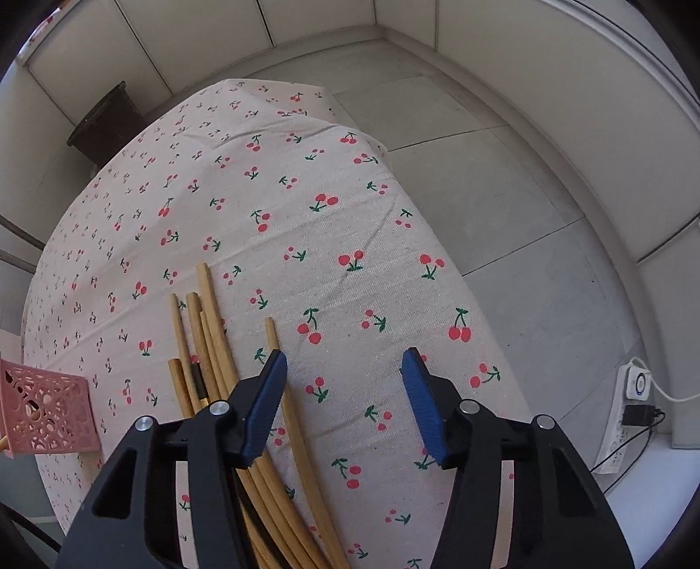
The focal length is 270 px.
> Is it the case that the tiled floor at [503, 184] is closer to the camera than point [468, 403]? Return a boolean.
False
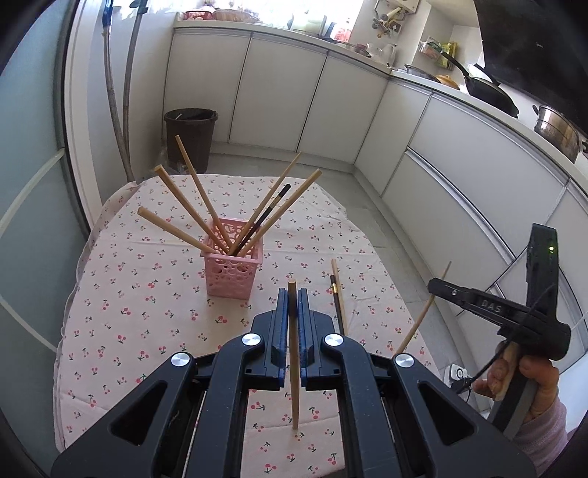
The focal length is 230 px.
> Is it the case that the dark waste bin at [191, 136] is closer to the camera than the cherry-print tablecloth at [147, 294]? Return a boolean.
False
